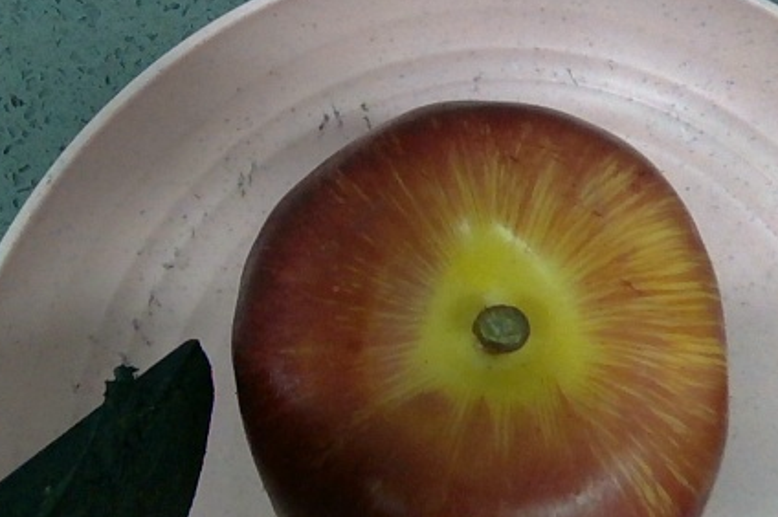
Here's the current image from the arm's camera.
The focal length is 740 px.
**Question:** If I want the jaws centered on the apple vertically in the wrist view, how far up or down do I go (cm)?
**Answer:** up by 0.9 cm

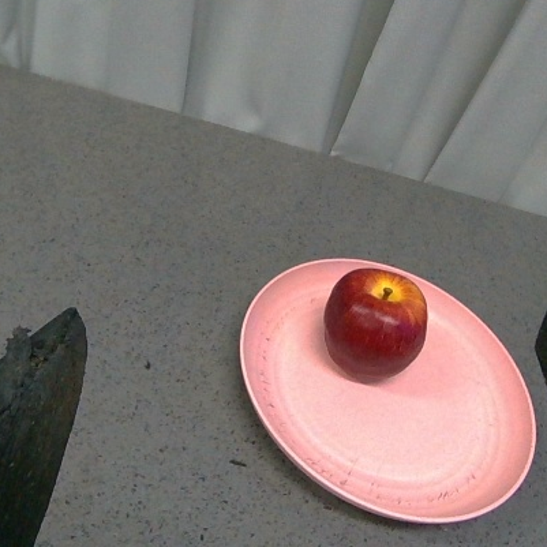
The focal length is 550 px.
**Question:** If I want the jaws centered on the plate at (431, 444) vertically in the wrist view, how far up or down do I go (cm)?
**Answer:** down by 26.1 cm

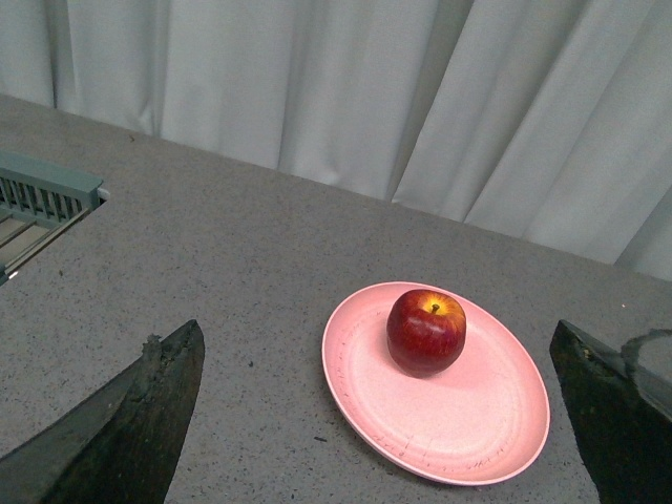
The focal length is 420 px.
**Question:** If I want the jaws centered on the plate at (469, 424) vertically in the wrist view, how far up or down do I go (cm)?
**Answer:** down by 26.0 cm

